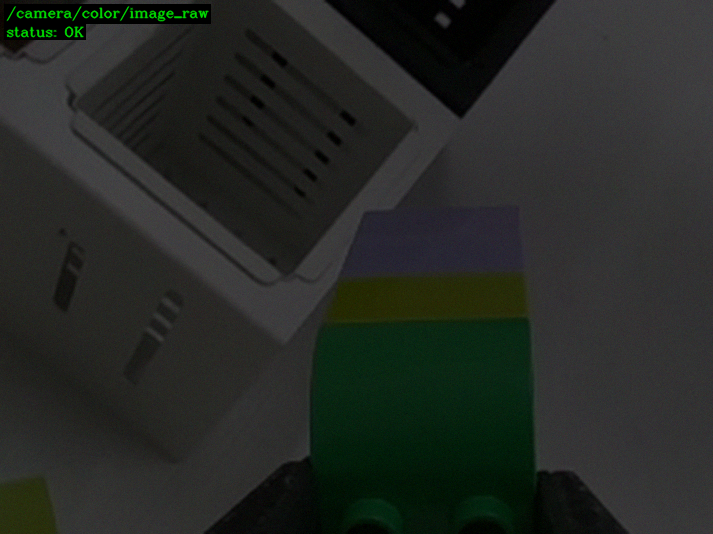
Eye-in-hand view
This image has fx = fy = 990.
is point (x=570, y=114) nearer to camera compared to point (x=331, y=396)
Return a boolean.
false
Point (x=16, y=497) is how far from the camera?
322 millimeters
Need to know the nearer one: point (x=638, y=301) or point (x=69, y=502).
point (x=69, y=502)
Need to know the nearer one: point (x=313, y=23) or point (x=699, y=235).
point (x=313, y=23)
